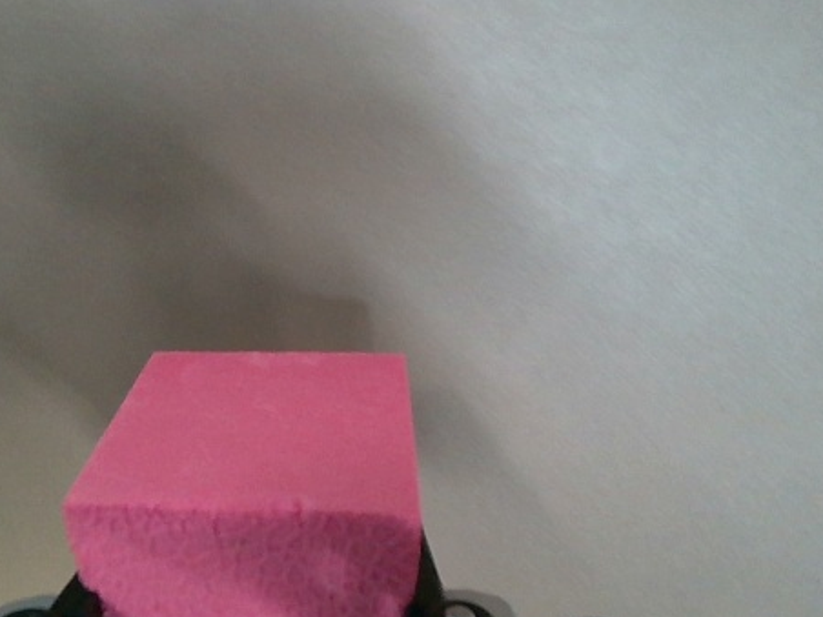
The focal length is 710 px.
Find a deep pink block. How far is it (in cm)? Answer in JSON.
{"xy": [244, 505], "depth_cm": 11.5}
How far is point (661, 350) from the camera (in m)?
0.190
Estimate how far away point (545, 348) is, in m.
0.195
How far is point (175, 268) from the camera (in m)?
0.205
